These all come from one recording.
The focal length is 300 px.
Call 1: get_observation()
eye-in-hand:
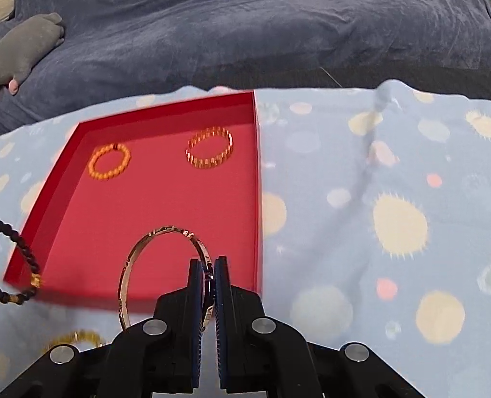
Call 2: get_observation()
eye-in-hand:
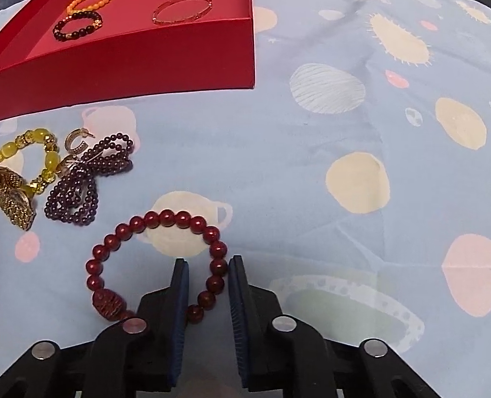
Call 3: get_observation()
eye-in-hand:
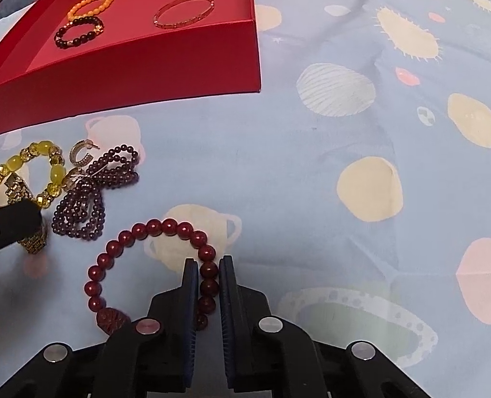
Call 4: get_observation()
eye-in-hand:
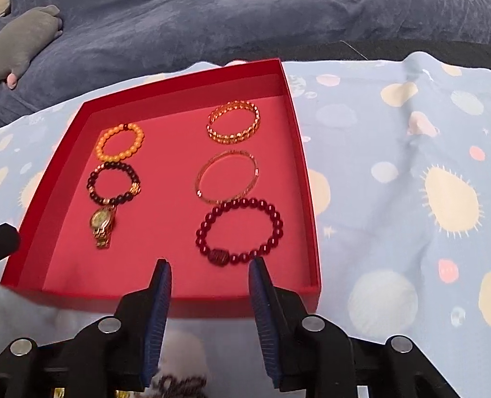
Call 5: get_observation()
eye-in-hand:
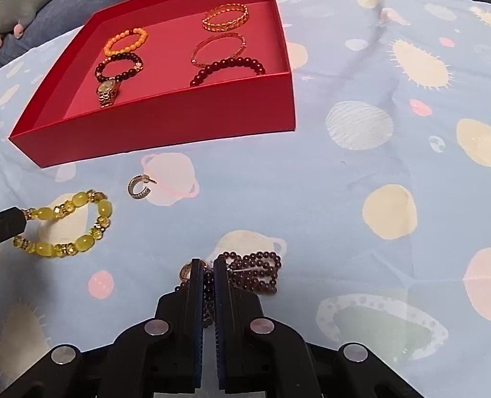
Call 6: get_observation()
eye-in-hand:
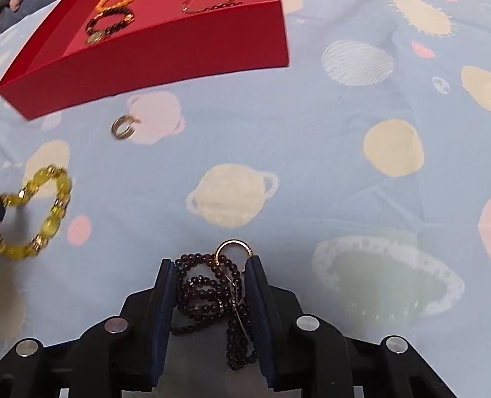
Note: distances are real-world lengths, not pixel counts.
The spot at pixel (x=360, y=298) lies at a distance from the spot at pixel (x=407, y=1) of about 24.6 cm.
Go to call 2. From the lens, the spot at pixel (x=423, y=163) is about 14.7 cm away.
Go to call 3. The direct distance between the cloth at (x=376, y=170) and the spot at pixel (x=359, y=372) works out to 10.4 cm.
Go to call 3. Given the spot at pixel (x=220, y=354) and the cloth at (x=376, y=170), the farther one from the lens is the cloth at (x=376, y=170).
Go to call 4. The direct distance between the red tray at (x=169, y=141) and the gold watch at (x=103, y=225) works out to 11.9 cm.
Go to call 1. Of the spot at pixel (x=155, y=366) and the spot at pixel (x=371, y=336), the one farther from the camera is the spot at pixel (x=371, y=336).
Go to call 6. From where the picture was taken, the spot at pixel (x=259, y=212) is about 14.1 cm away.
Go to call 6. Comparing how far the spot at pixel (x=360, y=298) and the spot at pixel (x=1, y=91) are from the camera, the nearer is the spot at pixel (x=360, y=298).
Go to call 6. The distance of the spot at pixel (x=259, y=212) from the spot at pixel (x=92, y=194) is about 10.2 cm.
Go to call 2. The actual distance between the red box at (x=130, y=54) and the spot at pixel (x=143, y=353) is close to 15.2 cm.
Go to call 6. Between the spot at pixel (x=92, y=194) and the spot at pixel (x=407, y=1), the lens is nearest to the spot at pixel (x=92, y=194).
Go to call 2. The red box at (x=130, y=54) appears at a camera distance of 14.7 cm.
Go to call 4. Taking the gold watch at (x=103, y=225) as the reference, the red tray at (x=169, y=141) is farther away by 7.1 cm.
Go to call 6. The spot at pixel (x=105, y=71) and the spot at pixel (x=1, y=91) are 10.7 cm apart.
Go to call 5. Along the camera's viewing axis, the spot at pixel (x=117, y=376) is 5.5 cm out.
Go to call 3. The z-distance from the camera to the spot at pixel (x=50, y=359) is 5.5 cm.
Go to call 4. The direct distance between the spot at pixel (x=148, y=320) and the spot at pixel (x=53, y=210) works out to 23.6 cm.
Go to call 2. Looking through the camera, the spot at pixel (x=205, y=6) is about 23.7 cm away.
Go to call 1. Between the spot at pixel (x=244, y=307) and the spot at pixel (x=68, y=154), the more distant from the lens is the spot at pixel (x=68, y=154).
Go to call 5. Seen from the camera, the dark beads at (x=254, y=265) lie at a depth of 15.8 cm.
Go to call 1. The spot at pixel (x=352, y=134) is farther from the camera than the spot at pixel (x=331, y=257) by 9.4 cm.
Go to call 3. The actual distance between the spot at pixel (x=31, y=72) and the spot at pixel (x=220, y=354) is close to 18.9 cm.
